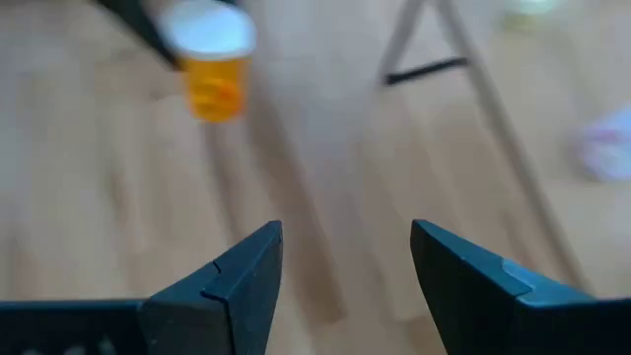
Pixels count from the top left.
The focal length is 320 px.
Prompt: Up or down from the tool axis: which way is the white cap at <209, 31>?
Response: up

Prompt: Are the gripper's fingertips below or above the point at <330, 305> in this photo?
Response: above

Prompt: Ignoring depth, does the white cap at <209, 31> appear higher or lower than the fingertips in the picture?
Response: higher

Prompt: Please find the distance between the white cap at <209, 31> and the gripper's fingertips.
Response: 14 centimeters

